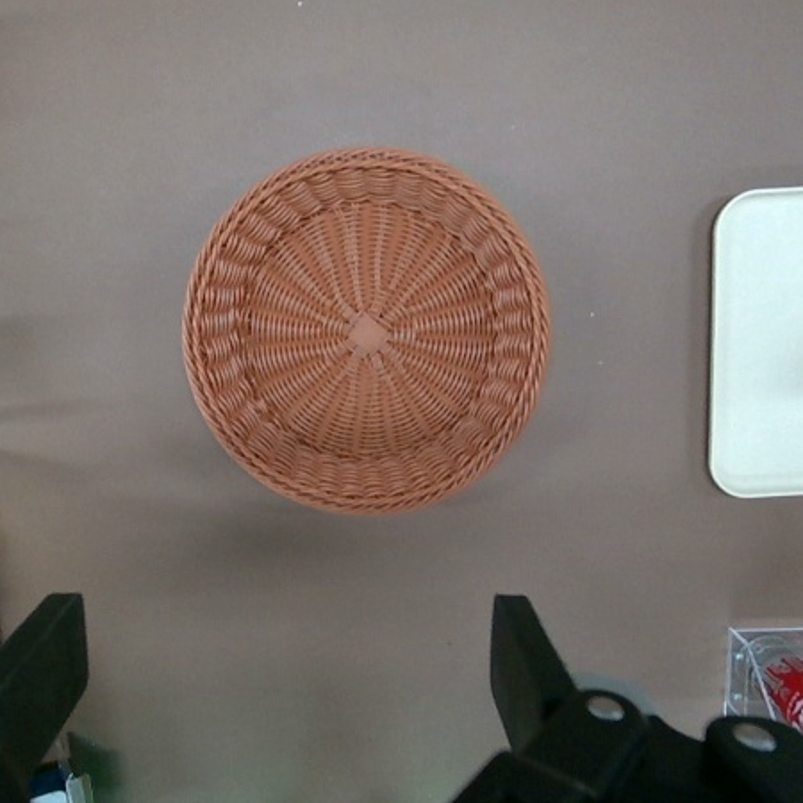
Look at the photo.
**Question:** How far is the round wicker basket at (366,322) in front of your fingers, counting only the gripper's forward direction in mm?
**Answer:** Along the gripper's pointing direction, the round wicker basket lies ahead of the fingertips by 440 mm.

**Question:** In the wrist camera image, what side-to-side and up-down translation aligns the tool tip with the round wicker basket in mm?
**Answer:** The in-plane displacement between the gripper axis and the round wicker basket amounts to 33 mm right and 33 mm up.

